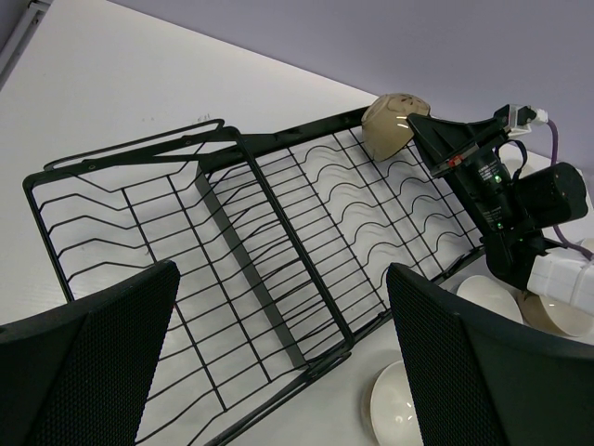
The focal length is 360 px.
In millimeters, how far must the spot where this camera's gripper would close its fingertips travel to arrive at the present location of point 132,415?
72

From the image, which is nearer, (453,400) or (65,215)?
(453,400)

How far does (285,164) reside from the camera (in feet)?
1.780

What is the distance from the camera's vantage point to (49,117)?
45.7cm

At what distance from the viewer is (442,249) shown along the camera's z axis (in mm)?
580

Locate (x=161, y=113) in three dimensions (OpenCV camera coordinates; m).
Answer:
(-0.191, -0.158, 0.514)

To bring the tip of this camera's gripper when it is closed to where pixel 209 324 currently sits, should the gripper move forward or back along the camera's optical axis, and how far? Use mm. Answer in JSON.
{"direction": "forward", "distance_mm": 282}

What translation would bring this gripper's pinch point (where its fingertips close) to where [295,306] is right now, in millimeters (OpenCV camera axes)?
(6, 87, 322)

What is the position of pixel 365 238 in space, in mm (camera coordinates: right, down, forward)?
(103, 19, 541)

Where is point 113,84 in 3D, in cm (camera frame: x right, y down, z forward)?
(-25.6, -19.9, 50.6)

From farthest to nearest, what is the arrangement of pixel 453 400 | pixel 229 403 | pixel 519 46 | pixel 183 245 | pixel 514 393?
1. pixel 519 46
2. pixel 183 245
3. pixel 229 403
4. pixel 453 400
5. pixel 514 393

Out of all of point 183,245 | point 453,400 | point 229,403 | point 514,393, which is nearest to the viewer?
point 514,393

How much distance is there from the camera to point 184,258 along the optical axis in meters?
0.451

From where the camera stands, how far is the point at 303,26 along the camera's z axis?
0.571m

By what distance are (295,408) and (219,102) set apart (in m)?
0.440

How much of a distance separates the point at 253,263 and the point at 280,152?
0.177 m

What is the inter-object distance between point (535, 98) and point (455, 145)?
0.317 metres

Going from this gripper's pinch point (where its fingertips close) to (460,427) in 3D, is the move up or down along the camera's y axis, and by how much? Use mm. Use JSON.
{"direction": "down", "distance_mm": 29}

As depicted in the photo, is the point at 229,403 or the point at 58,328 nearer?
the point at 58,328

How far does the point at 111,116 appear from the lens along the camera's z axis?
0.486 m

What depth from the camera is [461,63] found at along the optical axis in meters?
0.607

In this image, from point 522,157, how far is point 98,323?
2.623ft

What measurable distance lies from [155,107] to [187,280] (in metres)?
0.255

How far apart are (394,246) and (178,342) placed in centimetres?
33.2

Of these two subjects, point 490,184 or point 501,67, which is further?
point 501,67

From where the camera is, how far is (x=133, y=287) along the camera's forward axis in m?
0.110

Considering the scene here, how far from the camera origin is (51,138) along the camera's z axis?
1.470ft
